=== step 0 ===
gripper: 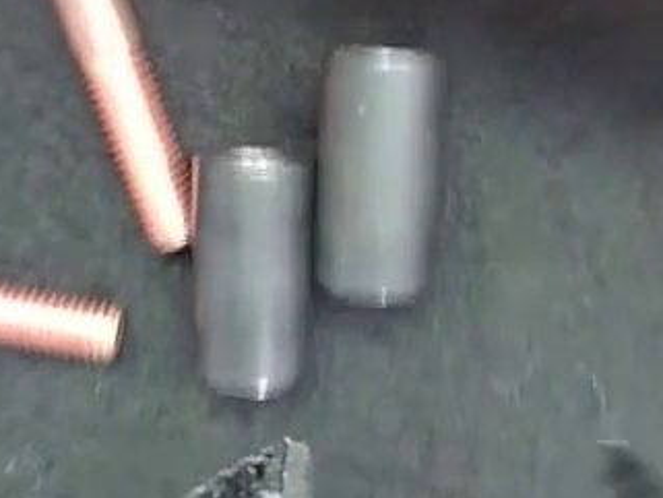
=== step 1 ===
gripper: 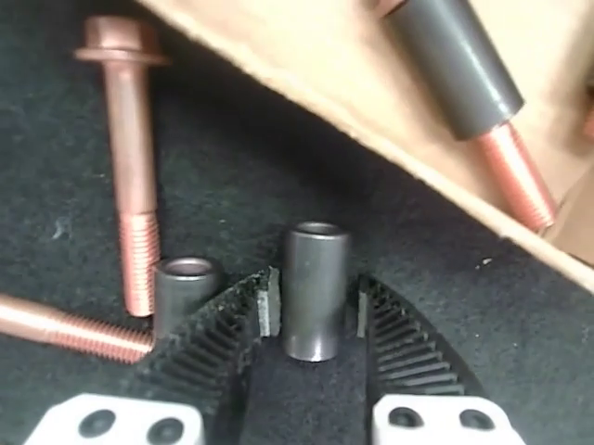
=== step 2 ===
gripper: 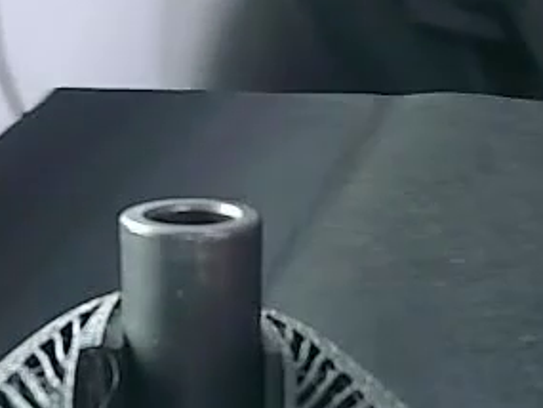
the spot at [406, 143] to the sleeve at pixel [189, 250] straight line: 376 mm.
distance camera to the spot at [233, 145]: 525 mm.
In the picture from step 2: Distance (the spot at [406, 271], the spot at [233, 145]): 162 mm.
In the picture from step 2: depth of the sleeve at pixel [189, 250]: 115 mm.
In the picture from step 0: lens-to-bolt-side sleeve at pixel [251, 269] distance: 143 mm.
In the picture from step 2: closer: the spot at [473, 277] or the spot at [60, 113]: The spot at [473, 277].
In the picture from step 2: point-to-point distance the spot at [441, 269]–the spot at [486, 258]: 21 mm.
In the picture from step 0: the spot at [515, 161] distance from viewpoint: 151 mm.
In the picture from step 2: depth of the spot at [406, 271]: 404 mm.
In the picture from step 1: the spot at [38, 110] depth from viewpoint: 114 mm.
